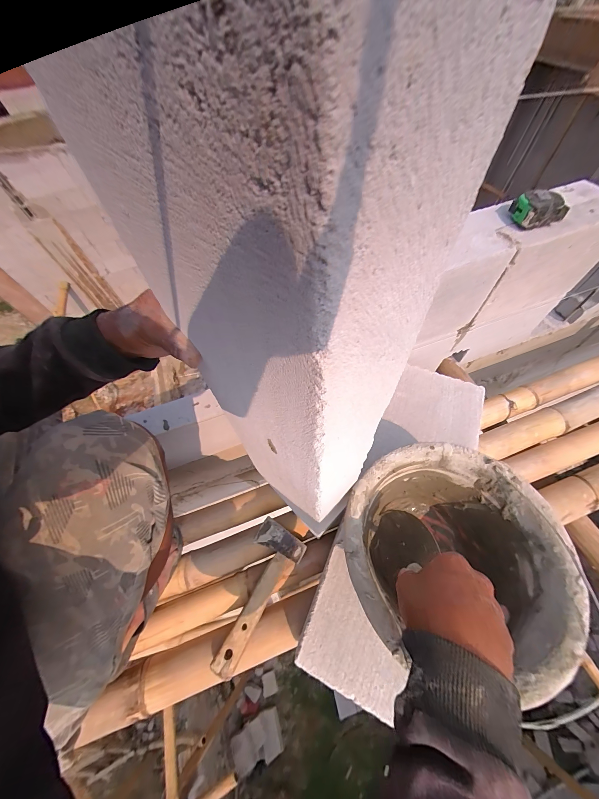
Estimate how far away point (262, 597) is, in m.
0.471
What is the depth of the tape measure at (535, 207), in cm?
50.8
